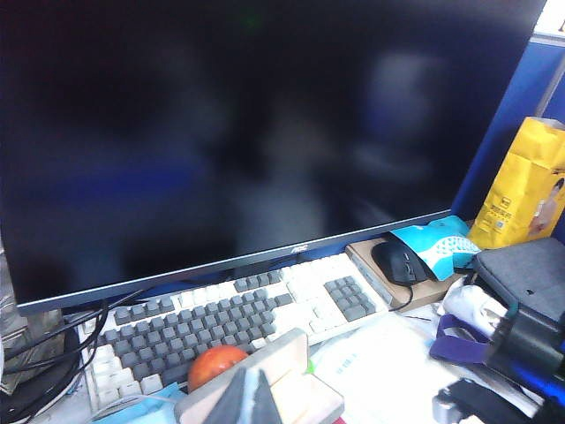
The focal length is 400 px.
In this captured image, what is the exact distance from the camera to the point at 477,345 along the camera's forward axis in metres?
0.573

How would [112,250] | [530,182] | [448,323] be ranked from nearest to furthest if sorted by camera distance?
1. [112,250]
2. [448,323]
3. [530,182]

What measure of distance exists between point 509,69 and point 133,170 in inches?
19.39

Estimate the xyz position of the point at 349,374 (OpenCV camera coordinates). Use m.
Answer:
(0.084, 0.229, 0.573)

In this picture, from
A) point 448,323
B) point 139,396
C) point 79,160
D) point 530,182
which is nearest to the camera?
point 79,160

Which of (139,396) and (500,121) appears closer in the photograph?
(139,396)

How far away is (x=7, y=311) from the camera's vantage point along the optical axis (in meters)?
0.413

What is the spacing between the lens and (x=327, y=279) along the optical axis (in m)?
0.675

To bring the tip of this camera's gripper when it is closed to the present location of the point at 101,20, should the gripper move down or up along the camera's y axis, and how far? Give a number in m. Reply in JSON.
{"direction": "up", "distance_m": 0.168}

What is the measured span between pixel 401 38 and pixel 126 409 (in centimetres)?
49.9

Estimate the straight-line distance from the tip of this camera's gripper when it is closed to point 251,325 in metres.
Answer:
0.496

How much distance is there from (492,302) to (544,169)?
0.891ft

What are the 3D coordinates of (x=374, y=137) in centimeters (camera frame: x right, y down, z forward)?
(10.1, -9.0, 47.7)

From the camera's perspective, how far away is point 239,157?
39.4cm

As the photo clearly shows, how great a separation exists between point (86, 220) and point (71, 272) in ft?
0.192

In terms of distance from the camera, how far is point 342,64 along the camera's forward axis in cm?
39.3

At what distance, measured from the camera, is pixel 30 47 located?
26.2 centimetres

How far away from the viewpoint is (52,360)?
470 mm

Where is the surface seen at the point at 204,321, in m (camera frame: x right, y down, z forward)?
(-0.119, 0.150, 0.559)

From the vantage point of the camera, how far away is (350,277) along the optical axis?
2.263 feet

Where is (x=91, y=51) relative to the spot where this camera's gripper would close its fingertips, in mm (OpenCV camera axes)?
(-129, -150, 186)

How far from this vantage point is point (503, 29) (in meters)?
0.484

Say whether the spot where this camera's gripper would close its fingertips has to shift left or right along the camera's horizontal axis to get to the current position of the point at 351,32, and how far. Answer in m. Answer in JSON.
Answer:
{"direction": "right", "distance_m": 0.067}

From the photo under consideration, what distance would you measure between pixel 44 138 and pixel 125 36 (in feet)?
0.314

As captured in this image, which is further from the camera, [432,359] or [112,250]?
[432,359]

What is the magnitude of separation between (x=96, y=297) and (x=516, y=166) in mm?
744

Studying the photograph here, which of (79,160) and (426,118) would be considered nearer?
(79,160)
